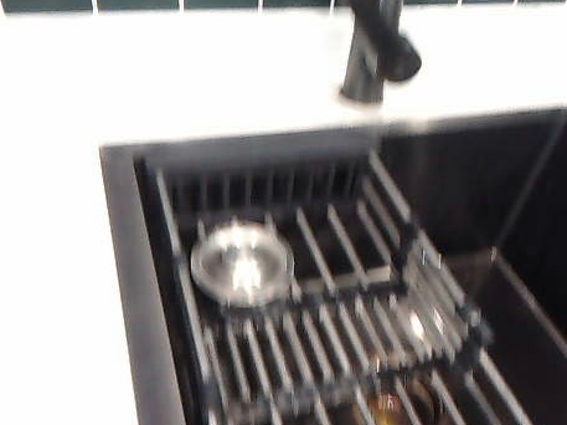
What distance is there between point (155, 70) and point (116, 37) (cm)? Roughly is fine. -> 5
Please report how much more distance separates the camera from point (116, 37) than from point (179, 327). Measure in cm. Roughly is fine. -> 16
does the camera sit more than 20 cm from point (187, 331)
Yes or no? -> Yes
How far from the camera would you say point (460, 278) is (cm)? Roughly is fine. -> 68
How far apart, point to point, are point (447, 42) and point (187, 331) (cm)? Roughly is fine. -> 47
